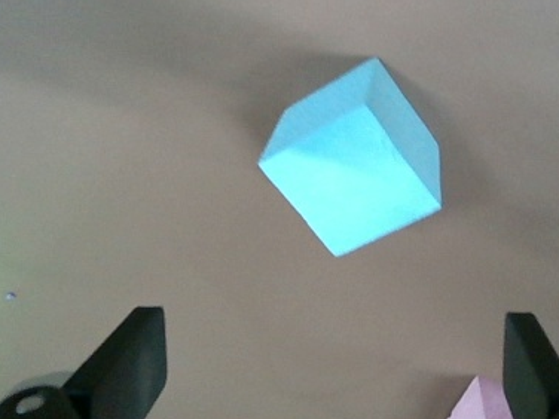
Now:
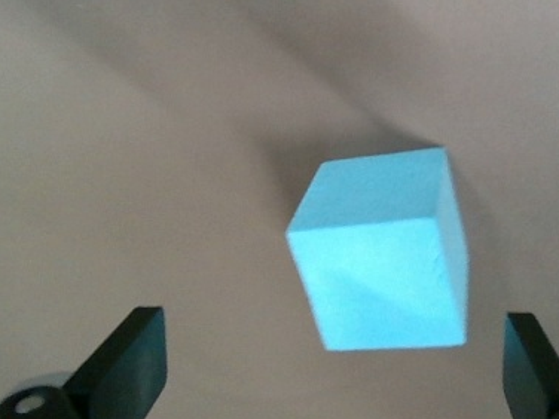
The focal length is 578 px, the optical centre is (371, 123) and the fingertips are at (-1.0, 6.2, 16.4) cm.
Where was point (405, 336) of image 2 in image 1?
[393, 217]
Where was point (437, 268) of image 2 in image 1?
[388, 146]
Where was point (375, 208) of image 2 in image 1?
[323, 119]
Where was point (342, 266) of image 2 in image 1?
[312, 175]
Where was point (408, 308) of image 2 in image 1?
[382, 191]
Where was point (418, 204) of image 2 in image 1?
[355, 101]
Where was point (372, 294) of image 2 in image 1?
[347, 191]
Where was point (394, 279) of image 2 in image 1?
[358, 170]
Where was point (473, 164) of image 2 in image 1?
[406, 63]
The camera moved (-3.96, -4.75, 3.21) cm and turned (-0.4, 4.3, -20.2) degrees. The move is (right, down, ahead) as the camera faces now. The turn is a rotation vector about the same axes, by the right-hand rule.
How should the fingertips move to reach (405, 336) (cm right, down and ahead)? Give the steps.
Match in image 1: (393, 217)
Lens distortion: small
Without the rotation = (393, 217) rotated by (0.4, -4.3, 20.2) degrees = (317, 207)
Disparity in y = 207 - 336 = -129 px
Pixels from centre = 207 - 123 = 84 px
Depth = (focal length × move down - pixels from centre × move ahead) / disparity = (578 × (-4.75) - 84 × 3.21) / (-129) = (-2745.5 - 269.64) / (-129) = -3015.14 / (-129) = 23.4 cm
Right of the camera = (x - centre x) × depth / focal length = (405 - 371) × 23.4 / 578 = 1.4 cm
Down from the camera = (y - centre y) × depth / focal length = (336 - 123) × 23.4 / 578 = 8.6 cm
Offset = (right, down, depth) - fingertips = (1.4, 8.6, 23.4) - (-1.0, 6.2, 16.4) = (2.4, 2.4, 7.0) cm
Between the fingers? no
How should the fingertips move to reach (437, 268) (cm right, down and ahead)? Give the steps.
Match in image 1: (388, 146)
Lens distortion: small
Without the rotation = (388, 146) rotated by (0.4, -4.3, 20.2) degrees = (337, 139)
Disparity in y = 139 - 268 = -129 px
Pixels from centre = 139 - 123 = 16 px
Depth = (focal length × move down - pixels from centre × move ahead) / disparity = (578 × (-4.75) - 16 × 3.21) / (-129) = (-2745.5 - 51.36) / (-129) = -2796.86 / (-129) = 21.7 cm
Right of the camera = (x - centre x) × depth / focal length = (437 - 371) × 21.7 / 578 = 2.5 cm
Down from the camera = (y - centre y) × depth / focal length = (268 - 123) × 21.7 / 578 = 5.4 cm
Offset = (right, down, depth) - fingertips = (2.5, 5.4, 21.7) - (-1.0, 6.2, 16.4) = (3.5, -0.8, 5.3) cm
Between the fingers? no
